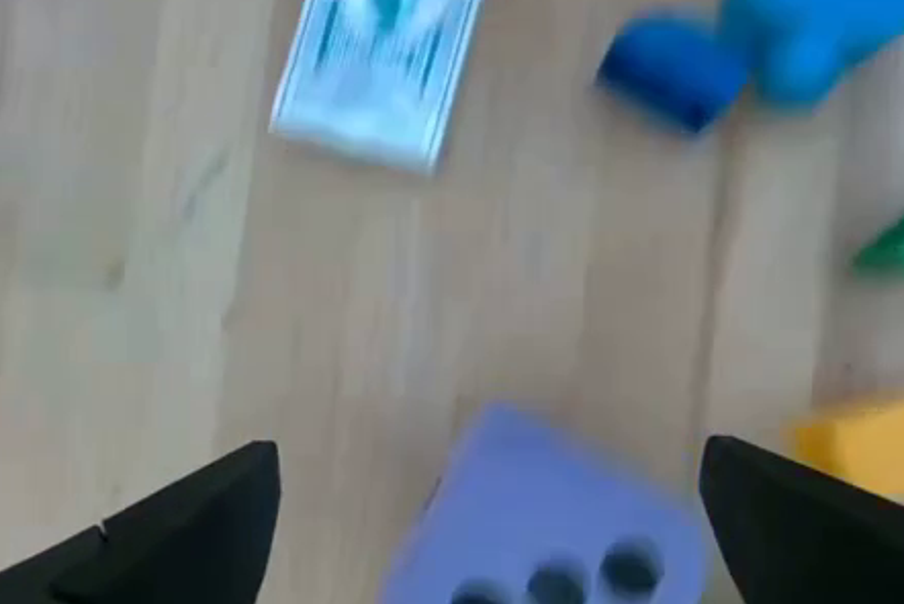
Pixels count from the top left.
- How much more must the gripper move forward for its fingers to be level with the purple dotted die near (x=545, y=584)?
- Looks like 0.051 meters.
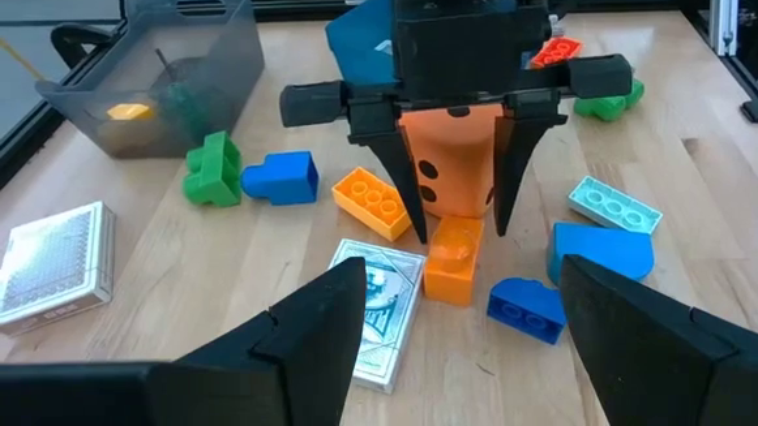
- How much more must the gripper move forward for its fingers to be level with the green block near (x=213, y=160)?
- Looks like 0.244 meters.
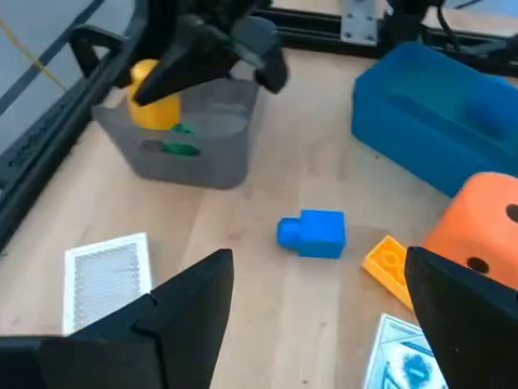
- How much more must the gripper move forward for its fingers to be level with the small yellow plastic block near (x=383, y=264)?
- Looks like 0.164 meters.
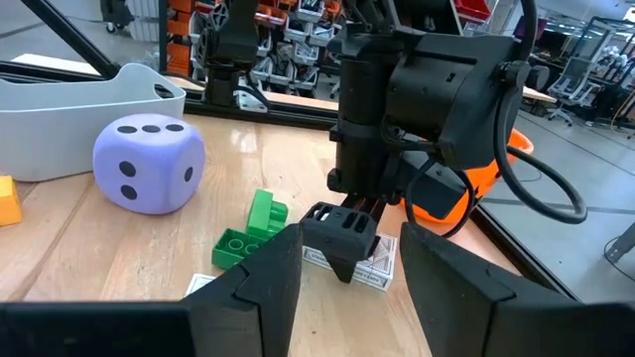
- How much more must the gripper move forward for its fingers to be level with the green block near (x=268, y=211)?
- Looks like 0.199 meters.
